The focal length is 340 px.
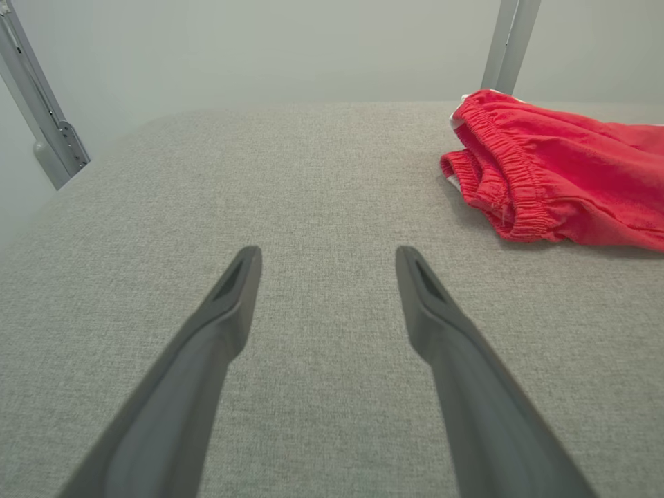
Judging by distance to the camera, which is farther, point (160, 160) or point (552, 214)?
point (160, 160)

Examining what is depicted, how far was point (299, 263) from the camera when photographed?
0.738 ft

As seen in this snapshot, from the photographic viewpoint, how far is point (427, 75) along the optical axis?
27.74 inches

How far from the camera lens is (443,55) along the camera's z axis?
678 millimetres

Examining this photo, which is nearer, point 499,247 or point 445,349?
point 445,349

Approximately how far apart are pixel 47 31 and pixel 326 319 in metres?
0.87

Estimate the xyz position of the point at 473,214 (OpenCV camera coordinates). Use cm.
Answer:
(10.5, -2.6, 25.4)

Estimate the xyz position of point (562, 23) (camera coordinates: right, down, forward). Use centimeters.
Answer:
(44.5, -43.5, 63.7)

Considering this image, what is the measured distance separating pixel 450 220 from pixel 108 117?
2.785ft

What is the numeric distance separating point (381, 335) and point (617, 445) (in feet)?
0.39

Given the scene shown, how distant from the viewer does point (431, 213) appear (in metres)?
0.26

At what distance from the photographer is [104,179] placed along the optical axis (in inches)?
12.71

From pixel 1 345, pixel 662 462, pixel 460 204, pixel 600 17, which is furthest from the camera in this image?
pixel 600 17

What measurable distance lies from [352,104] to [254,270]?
1.269ft

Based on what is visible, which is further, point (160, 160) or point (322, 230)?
point (160, 160)

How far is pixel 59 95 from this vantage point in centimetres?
71.5

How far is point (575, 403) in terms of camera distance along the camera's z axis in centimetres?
16.9

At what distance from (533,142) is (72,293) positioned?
0.33 metres

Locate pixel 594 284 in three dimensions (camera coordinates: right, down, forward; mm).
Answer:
(160, 22, 210)

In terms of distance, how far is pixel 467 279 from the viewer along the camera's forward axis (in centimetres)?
21.4

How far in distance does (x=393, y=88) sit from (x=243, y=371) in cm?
70.5

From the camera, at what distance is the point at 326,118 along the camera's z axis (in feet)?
1.28

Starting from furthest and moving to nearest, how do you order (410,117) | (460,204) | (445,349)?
(410,117), (460,204), (445,349)
